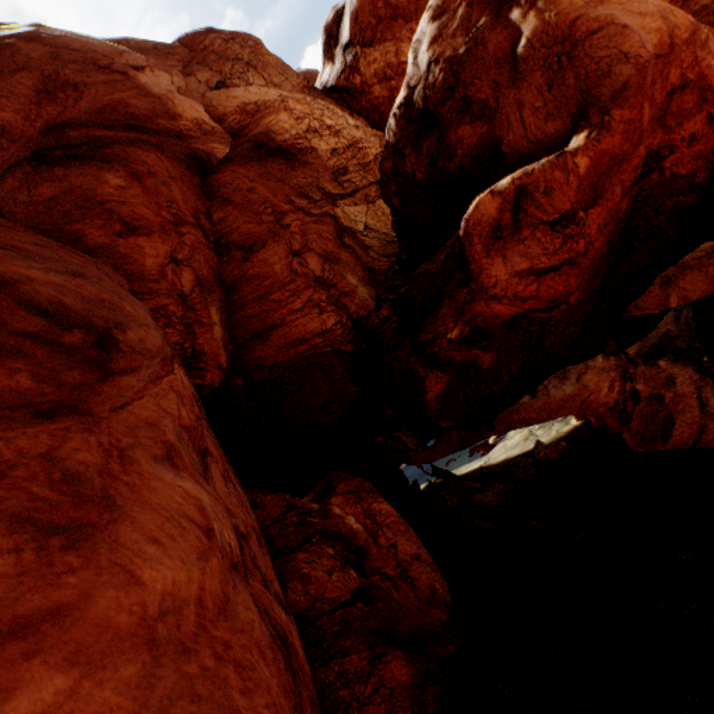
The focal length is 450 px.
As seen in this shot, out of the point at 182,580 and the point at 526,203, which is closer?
the point at 182,580

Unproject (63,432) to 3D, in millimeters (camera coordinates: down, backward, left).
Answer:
(1355, -7679, 5277)

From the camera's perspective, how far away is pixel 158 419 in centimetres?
964

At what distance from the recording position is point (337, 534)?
46.1 feet

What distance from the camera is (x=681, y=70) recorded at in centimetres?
1164

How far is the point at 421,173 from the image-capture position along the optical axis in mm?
16132

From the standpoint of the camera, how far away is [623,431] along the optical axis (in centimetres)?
1543

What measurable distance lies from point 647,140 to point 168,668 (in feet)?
50.3

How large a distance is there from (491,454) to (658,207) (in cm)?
3784

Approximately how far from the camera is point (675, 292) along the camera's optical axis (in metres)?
16.4

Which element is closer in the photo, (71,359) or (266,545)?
(71,359)

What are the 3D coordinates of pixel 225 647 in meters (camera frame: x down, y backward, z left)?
(4.60, -6.96, 2.10)

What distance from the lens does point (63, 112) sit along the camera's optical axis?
16629 millimetres

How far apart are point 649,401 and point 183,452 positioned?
1479cm

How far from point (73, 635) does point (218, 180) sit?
16.5 m

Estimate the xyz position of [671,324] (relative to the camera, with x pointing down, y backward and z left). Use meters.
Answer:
(-2.48, -36.30, -24.14)

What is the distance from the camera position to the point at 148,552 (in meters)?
6.84

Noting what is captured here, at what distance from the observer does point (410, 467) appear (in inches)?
2224

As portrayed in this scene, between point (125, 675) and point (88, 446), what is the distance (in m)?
3.73

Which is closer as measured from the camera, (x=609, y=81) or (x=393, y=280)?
(x=609, y=81)

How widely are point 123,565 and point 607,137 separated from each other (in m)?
12.8

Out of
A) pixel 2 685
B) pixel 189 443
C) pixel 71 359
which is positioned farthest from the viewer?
pixel 189 443

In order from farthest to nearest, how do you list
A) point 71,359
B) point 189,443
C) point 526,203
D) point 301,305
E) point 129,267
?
point 301,305 → point 129,267 → point 526,203 → point 189,443 → point 71,359
